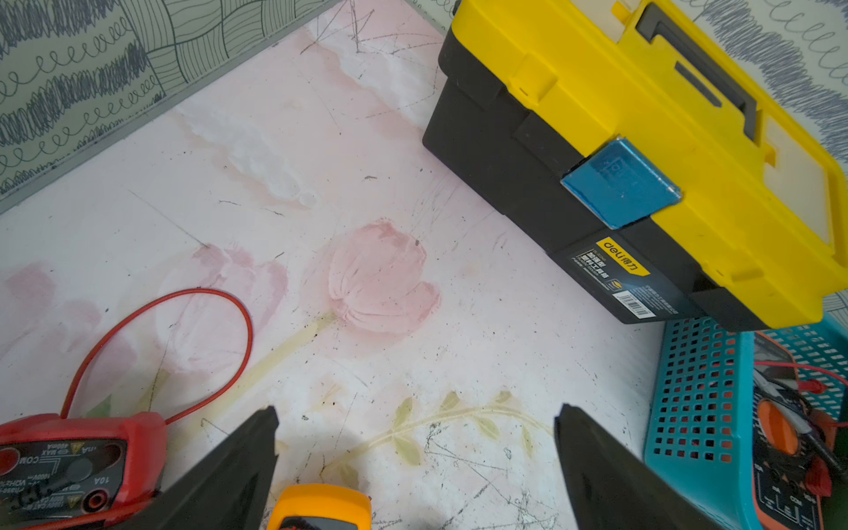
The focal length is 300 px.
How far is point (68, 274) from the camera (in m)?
0.218
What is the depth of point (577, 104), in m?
0.213
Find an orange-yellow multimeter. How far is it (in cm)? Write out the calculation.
Location: (313, 506)
Edge pixels: (274, 507), (370, 507)
Size in pixels = 370 − 274 = 96 px
Physical size ≈ 5.9 cm
Distance from the camera = focal length × physical size ÷ size in pixels = 300 × 5.9 ÷ 96 = 18.4 cm
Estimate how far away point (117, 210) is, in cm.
24.0
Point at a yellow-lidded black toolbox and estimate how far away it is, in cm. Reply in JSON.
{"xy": [593, 94], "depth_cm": 21.1}
